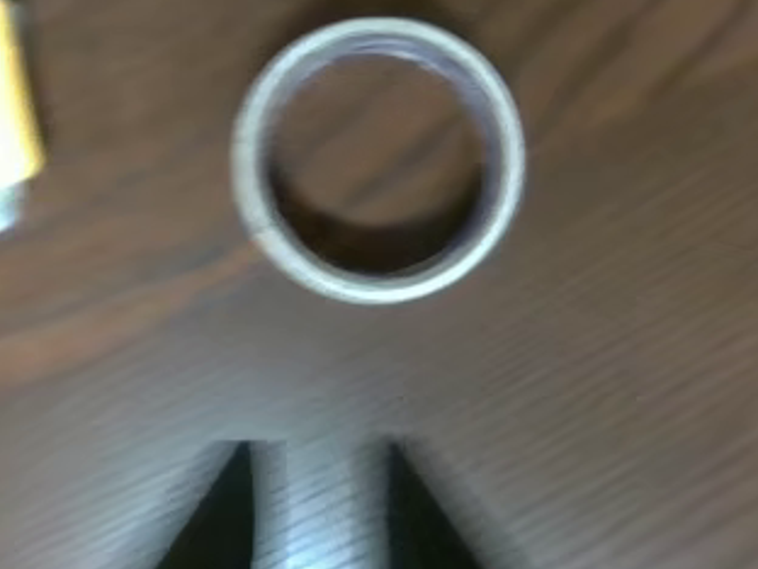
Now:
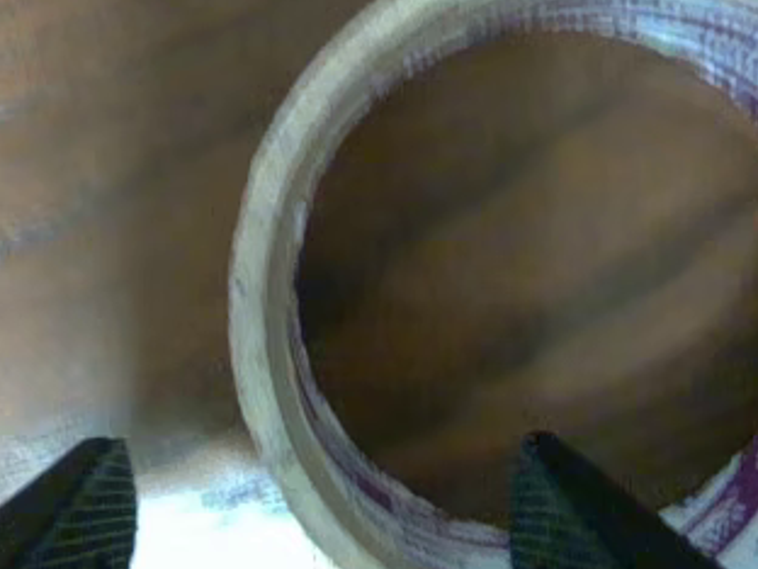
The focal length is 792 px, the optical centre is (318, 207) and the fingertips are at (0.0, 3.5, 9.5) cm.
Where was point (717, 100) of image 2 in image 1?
[431, 80]
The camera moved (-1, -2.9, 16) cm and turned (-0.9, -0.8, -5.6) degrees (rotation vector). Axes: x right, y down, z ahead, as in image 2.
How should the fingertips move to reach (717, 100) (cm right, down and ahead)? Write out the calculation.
Same point in image 1: (431, 80)
Lens distortion: small
With the camera's turn undone = (431, 80) rotated by (0.9, 0.8, 5.6) degrees = (455, 79)
Parallax in x = 455 - 717 = -262 px
Pixels from centre = 455 - 318 = 137 px
Depth = (focal length * move right - pixels from centre * move ahead) / parallax = (792 * (-1) - 137 * 16) / (-262) = (-792 - 2192) / (-262) = -2984 / (-262) = 11.4 cm
Right of the camera = (x - centre x) * depth / focal length = (717 - 318) * 11.4 / 792 = 5.7 cm
Down from the camera = (y - centre y) * depth / focal length = (100 - 207) * 11.4 / 792 = -1.5 cm
From the fingertips = (right, down, depth) - fingertips = (5.7, -1.5, 11.4) - (0.0, 3.5, 9.5) = (5.7, -5.0, 1.9) cm
Between the fingers? no
